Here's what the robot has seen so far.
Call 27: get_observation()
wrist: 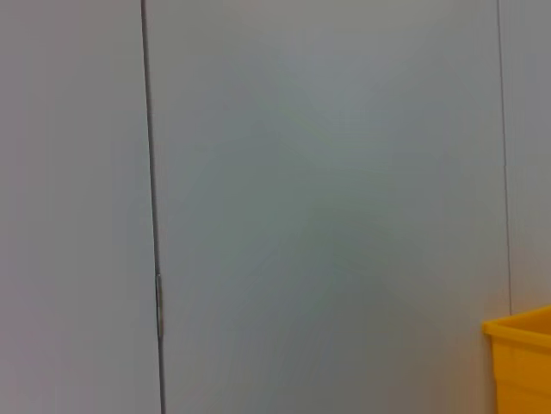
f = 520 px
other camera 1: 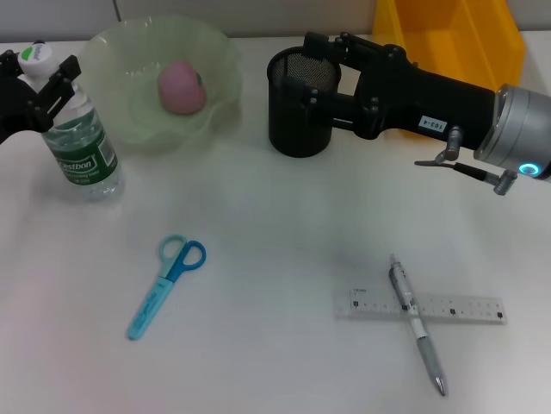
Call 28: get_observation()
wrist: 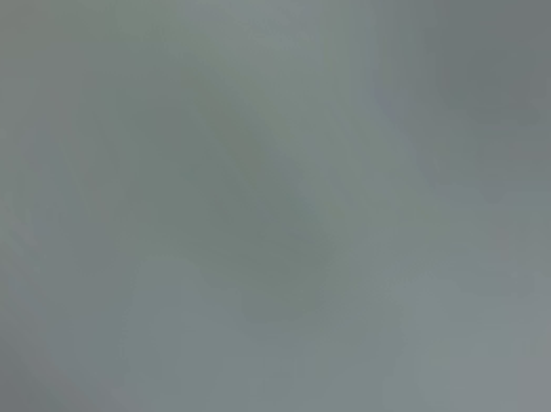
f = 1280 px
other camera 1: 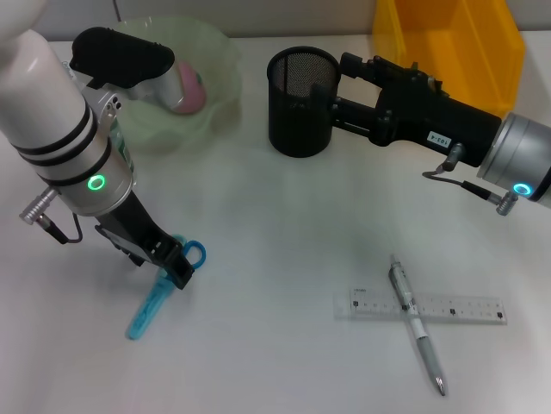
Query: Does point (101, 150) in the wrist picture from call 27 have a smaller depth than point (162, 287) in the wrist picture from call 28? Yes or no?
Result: No.
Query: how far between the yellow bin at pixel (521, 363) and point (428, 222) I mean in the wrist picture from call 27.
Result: Approximately 17.1 centimeters.
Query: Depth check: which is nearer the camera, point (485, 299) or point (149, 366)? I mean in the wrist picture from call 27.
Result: Point (149, 366).
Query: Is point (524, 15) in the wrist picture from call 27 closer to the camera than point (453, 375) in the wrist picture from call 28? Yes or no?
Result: No.
